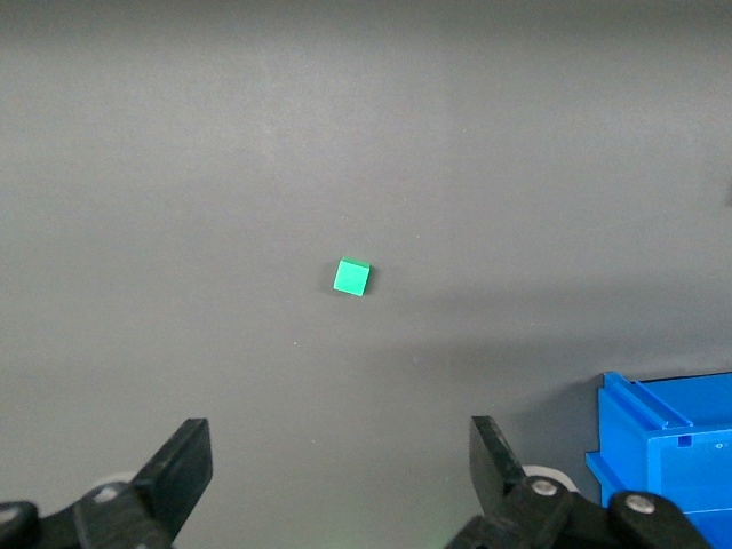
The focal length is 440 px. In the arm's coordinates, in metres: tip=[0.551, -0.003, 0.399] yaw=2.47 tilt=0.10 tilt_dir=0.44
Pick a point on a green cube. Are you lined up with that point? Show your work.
Green cube: at (351, 277)
Going straight down, the gripper lands at: (375, 273)
Offset right in the image ≈ -0.027 m
Offset up in the image ≈ 0.000 m
Image right, in the arm's axes = (cos(yaw), sin(yaw)) = (cos(2.47), sin(2.47)) = (-0.783, 0.622)
Image up, in the arm's axes = (-sin(yaw), cos(yaw)) = (-0.622, -0.783)
Move = offset right × image right + offset up × image up = -0.027 × (-0.783, 0.622) + 0.000 × (-0.622, -0.783) = (0.021, -0.017) m
Target = tip + move = (0.551, -0.003) + (0.021, -0.017) = (0.572, -0.020) m
Length of the move = √(0.021² + (-0.017)²) = 0.027 m
Lined up (within 0.02 m)? 0.027 ≥ 0.02, so no
